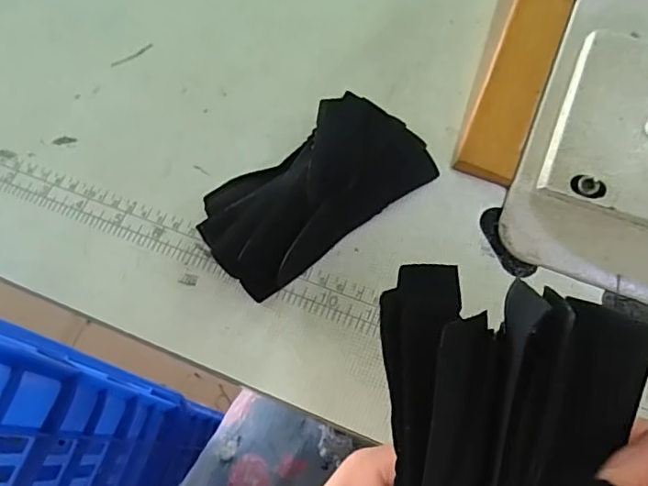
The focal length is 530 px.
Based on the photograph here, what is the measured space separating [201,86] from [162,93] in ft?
0.08

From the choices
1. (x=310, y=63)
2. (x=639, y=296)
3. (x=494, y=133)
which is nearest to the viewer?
(x=639, y=296)

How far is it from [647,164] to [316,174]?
6.76 inches

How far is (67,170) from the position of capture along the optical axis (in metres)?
0.32

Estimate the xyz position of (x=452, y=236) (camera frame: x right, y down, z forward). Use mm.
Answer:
(69, -4, 287)

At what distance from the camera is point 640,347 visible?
0.16 meters

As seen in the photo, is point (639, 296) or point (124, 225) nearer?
point (639, 296)

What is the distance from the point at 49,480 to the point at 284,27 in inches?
14.75

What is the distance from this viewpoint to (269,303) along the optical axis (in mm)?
279

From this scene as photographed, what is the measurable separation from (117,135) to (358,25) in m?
0.17

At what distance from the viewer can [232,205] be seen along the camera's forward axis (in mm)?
274

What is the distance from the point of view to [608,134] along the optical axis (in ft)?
0.92

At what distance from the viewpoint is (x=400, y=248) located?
0.29m

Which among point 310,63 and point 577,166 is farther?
point 310,63

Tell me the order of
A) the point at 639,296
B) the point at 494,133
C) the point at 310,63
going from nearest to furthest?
1. the point at 639,296
2. the point at 494,133
3. the point at 310,63

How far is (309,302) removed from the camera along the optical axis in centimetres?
28.0

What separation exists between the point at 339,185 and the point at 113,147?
145mm

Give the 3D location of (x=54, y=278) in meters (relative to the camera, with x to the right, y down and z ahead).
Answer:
(-0.147, 0.019, 0.290)

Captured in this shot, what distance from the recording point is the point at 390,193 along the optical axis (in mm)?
289

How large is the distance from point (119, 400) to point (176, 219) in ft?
0.84

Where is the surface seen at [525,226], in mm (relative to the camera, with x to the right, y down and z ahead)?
(108, -9, 284)

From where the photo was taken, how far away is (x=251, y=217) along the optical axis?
26.6 centimetres

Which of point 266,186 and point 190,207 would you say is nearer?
point 266,186
